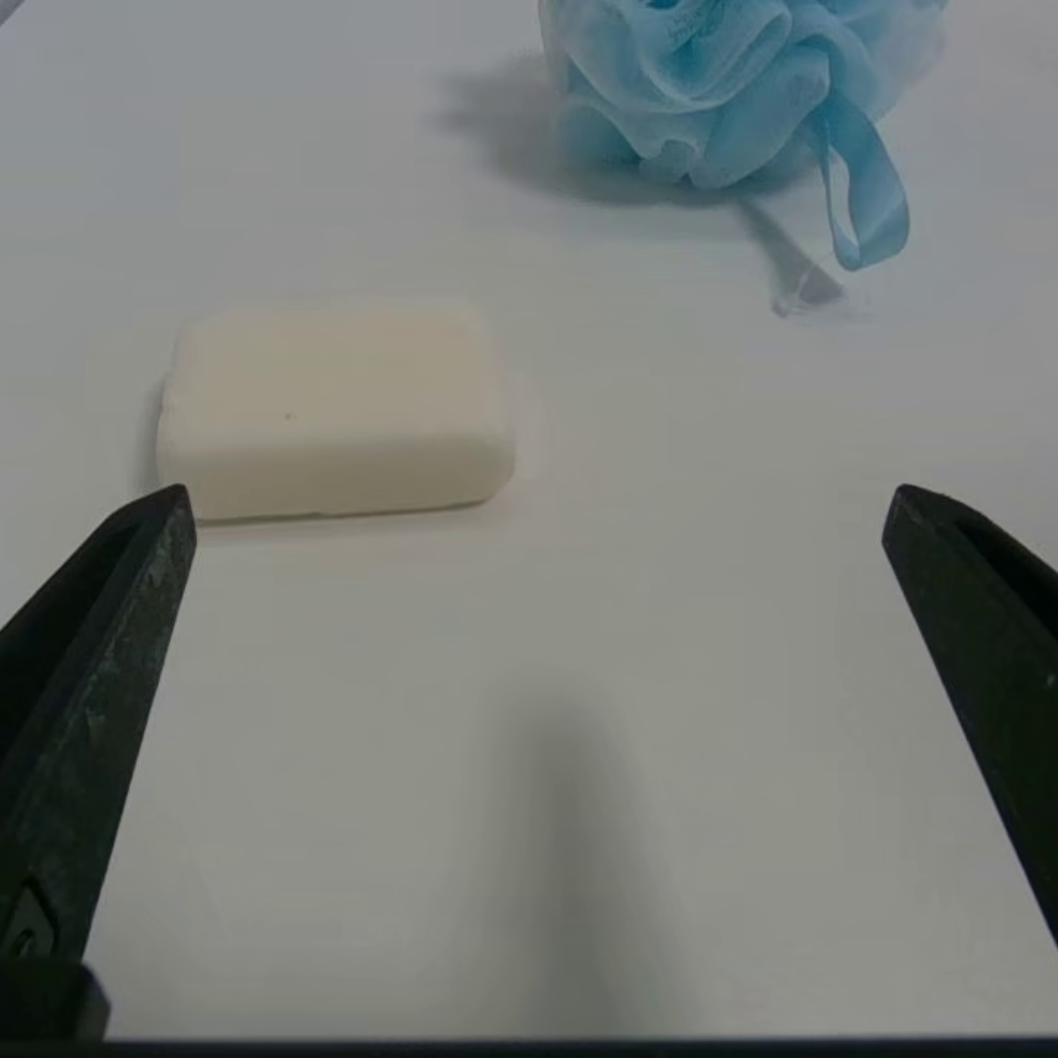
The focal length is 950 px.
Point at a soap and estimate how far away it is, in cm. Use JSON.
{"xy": [338, 407], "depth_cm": 22.5}
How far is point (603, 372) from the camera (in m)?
0.277
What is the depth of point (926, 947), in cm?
16.4
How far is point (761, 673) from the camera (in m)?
0.204
